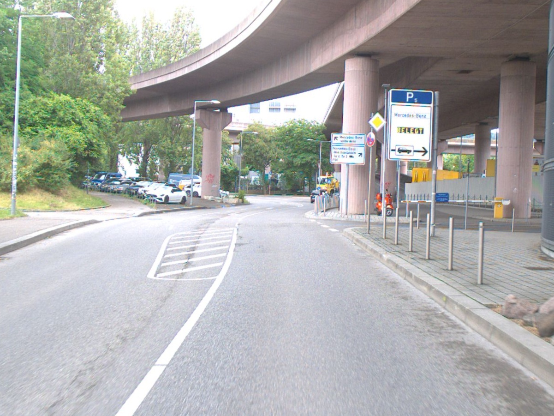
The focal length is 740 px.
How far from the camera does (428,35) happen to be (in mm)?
37222

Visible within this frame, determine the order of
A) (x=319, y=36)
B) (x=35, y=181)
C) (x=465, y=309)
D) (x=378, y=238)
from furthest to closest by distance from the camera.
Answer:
(x=319, y=36) → (x=35, y=181) → (x=378, y=238) → (x=465, y=309)

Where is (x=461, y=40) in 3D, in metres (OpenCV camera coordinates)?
(9.61, -8.31, 38.23)

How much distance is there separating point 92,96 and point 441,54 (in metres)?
25.1

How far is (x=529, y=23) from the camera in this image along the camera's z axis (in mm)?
33732

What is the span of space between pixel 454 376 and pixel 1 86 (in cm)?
4963

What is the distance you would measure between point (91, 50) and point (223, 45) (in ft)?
36.3

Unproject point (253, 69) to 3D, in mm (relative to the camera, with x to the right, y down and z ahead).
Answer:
(-2136, -11783, 66140)

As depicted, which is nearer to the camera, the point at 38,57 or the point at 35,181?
the point at 35,181

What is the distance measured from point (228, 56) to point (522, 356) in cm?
5646

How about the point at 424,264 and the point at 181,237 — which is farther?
the point at 181,237

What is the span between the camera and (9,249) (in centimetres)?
1776

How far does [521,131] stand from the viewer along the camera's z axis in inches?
1659

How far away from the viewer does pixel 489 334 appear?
8.10 meters

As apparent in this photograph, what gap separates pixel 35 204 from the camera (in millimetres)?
40645

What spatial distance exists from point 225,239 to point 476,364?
15846 millimetres

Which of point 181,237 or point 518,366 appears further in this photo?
point 181,237

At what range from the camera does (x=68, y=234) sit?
2432cm

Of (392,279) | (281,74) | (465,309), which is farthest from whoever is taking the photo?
(281,74)

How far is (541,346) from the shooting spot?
678 centimetres

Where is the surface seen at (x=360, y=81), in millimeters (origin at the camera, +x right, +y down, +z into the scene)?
(4810, -6870, 42407)

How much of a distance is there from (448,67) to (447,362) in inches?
1721

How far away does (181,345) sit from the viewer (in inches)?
294
